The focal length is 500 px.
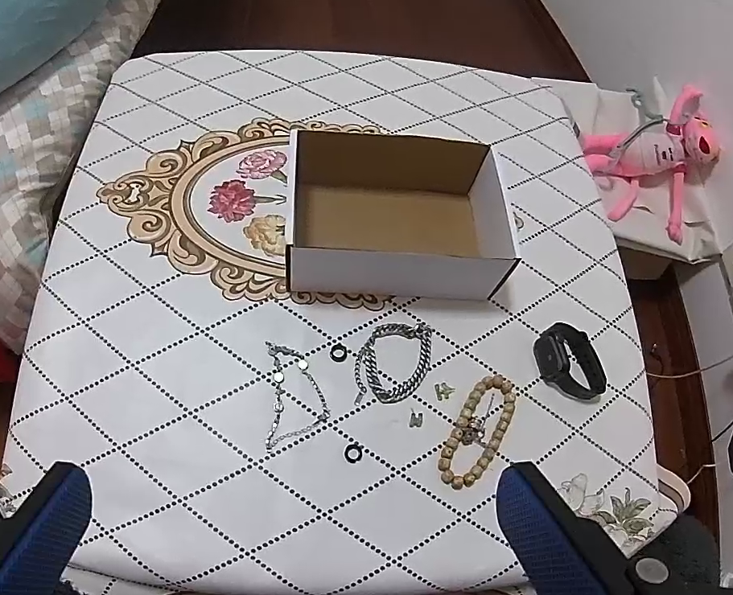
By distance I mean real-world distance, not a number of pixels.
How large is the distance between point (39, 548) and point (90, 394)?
1.022ft

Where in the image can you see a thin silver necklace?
[291, 395]

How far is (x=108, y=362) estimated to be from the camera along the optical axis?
0.35 meters

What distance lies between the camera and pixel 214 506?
1.050ft

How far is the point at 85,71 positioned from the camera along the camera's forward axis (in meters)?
0.50

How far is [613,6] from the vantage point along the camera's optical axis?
103.6 cm

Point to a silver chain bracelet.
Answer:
(396, 362)

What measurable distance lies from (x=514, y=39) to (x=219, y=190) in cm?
136.5

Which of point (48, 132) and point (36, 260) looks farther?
point (48, 132)

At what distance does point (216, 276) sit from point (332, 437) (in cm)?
16.5

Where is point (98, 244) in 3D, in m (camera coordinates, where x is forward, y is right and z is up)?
(0.398, -0.240, 0.050)

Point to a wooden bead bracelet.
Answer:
(480, 431)

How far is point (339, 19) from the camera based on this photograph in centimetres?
131.1

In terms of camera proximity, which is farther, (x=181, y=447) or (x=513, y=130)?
(x=513, y=130)

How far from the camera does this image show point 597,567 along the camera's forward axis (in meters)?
0.07

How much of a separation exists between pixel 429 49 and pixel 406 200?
1.05 m

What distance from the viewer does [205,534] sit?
310mm

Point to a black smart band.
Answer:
(569, 360)

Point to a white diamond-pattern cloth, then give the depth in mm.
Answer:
(166, 338), 371 mm

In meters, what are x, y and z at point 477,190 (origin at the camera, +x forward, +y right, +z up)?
(0.454, 0.107, 0.101)

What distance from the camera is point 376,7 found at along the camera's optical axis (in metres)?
1.37

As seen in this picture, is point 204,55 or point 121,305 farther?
point 204,55
